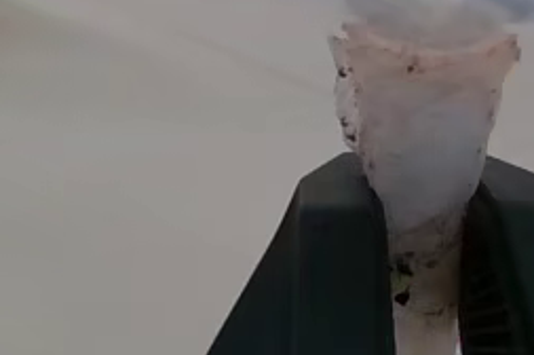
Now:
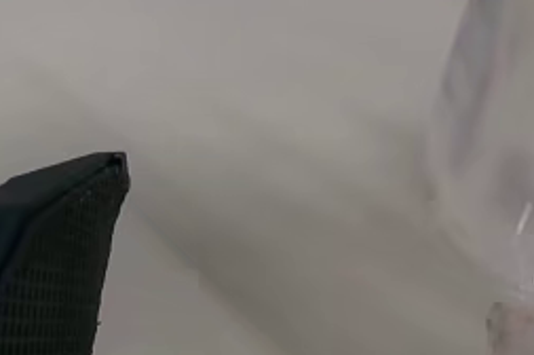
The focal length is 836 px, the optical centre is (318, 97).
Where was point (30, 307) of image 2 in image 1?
on the gripper
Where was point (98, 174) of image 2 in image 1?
on the gripper
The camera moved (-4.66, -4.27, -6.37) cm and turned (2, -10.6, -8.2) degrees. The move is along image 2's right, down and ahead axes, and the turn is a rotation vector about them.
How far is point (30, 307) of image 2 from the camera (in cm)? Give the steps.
Match in image 1: it moves with the camera, so can't triangulate
Depth ≈ 7.4 cm
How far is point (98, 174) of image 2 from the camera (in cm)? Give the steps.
Match in image 1: it moves with the camera, so can't triangulate
Depth ≈ 9.4 cm
